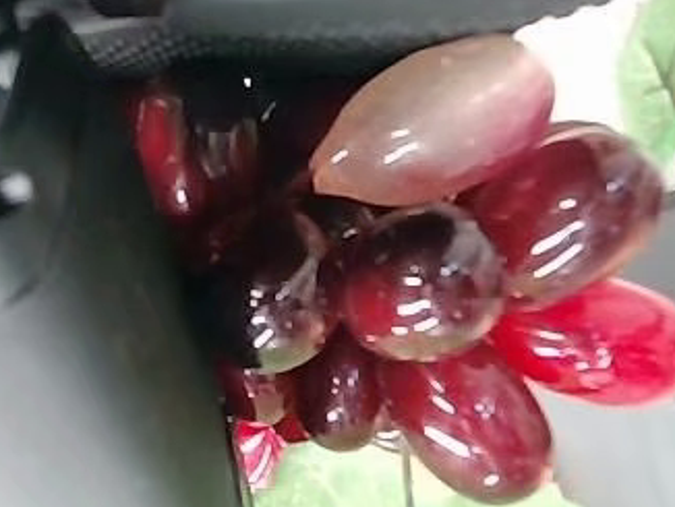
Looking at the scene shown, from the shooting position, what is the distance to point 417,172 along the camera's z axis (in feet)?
0.276

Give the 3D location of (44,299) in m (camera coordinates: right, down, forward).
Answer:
(-0.024, 0.004, 0.047)

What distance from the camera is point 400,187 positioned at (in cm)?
8.4

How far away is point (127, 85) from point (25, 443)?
4.7cm

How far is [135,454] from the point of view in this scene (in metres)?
0.058

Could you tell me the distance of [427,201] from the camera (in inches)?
3.38

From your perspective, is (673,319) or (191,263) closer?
(191,263)

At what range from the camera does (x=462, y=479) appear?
97 millimetres

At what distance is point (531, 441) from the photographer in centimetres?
9.6

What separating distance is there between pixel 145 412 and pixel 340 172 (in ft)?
0.134

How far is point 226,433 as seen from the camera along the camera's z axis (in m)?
0.076

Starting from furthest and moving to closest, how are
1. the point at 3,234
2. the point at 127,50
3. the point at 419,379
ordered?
the point at 419,379, the point at 127,50, the point at 3,234

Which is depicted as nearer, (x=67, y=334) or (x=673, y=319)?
(x=67, y=334)

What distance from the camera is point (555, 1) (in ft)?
0.208

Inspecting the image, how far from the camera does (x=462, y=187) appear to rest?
9.0cm

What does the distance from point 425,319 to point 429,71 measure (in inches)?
1.21

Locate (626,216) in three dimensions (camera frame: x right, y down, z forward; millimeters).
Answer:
(36, -5, 91)

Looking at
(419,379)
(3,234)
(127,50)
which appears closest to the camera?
(3,234)

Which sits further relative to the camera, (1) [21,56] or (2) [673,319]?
(2) [673,319]

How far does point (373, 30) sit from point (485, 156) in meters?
0.026

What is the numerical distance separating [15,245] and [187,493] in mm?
35

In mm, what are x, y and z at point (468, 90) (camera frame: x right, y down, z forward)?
(15, -20, 82)

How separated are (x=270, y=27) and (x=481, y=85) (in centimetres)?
3.0
